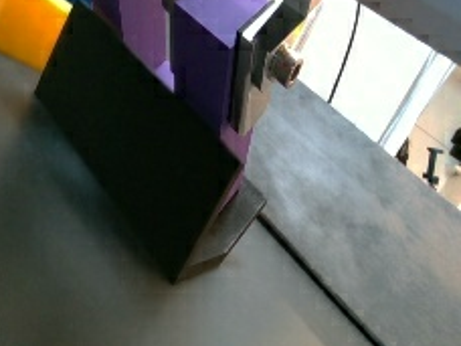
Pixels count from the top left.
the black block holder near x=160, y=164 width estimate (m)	0.054
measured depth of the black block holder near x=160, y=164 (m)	0.142
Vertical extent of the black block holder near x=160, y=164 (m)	0.046
